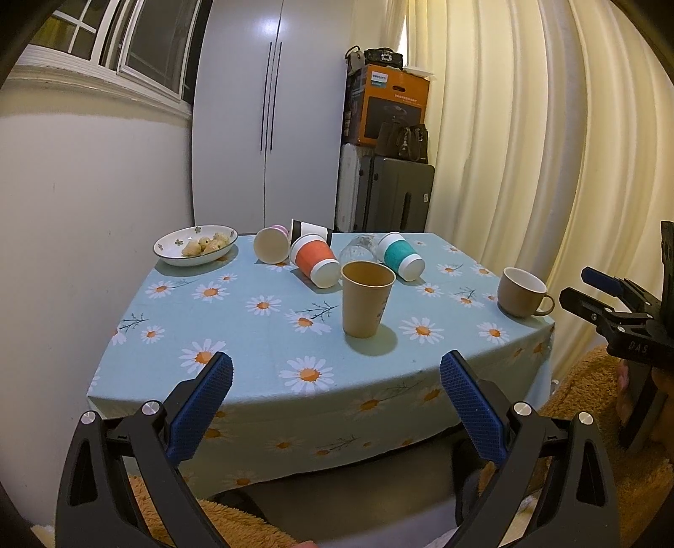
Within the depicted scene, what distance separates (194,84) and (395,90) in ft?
4.32

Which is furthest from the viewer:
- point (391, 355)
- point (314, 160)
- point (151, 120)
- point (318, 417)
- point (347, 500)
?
point (314, 160)

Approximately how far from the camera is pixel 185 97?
1.11 m

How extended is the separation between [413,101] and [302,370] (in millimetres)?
1679

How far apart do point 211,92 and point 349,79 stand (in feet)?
3.04

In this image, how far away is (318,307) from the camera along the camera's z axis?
1.330 feet

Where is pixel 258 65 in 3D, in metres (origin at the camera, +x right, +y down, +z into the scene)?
(-0.519, -1.394, 1.181)

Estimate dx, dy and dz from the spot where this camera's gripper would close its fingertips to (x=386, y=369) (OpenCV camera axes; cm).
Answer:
(5.8, 7.2, 17.0)

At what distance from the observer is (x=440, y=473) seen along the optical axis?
51.5 centimetres

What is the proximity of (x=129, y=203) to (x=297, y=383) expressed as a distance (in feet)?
3.09

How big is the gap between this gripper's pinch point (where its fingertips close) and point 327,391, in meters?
0.16

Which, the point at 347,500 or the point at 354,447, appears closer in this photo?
the point at 354,447

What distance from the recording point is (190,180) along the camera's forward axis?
148.9 cm

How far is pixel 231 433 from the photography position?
0.828 ft

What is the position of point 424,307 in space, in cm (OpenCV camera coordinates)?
(14.7, 4.4, 42.9)

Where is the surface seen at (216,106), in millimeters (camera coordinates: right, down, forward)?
(-780, -1126, 1249)

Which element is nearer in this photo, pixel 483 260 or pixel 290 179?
pixel 483 260

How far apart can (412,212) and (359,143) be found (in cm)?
53.4

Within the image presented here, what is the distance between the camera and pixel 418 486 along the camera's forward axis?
48.7cm

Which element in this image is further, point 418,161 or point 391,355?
point 418,161

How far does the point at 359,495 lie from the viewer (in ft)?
1.56

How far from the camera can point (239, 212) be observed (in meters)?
1.66

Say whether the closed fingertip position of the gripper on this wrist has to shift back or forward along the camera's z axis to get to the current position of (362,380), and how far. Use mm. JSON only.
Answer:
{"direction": "forward", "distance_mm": 153}

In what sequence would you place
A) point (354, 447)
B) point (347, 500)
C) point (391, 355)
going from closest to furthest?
point (391, 355) < point (354, 447) < point (347, 500)

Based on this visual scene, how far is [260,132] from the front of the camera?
1.43m

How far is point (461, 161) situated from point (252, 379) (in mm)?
1464

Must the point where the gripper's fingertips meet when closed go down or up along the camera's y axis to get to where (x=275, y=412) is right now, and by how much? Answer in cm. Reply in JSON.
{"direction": "down", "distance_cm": 10.8}
